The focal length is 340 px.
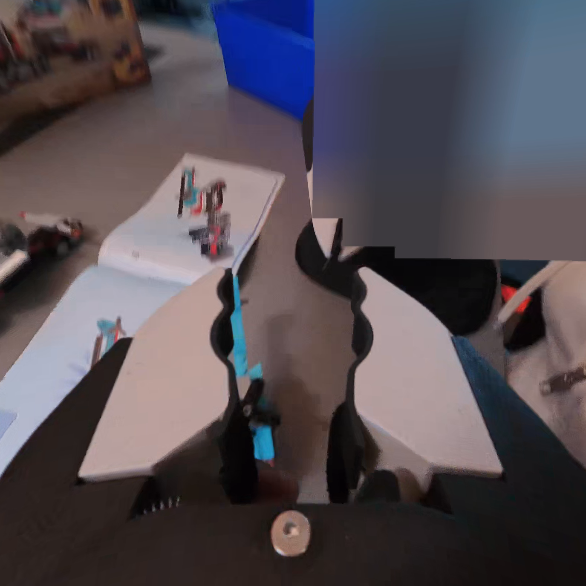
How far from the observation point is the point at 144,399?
7.4cm

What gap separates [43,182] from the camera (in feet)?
1.226

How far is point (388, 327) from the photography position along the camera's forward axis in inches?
3.73

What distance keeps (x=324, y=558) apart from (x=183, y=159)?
0.442 meters

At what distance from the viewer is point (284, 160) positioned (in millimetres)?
430

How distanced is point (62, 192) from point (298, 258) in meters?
0.263

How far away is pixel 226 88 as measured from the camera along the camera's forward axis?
0.539m

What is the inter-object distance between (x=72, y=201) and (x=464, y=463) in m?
0.414

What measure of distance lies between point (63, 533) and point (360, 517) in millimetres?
46

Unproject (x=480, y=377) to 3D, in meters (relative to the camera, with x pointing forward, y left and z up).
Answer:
(0.079, -0.043, -0.020)

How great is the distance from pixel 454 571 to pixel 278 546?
2.4cm

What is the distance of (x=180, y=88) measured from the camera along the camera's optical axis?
1.732 ft

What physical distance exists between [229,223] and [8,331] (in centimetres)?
20.3

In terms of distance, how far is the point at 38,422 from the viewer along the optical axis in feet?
0.741

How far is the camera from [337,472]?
0.717 feet

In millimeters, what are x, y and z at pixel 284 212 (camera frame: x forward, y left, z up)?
(370, 8, 87)

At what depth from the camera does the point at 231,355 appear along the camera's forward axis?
0.807 feet

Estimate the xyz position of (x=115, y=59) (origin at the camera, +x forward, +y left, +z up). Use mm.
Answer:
(480, 244, 322)
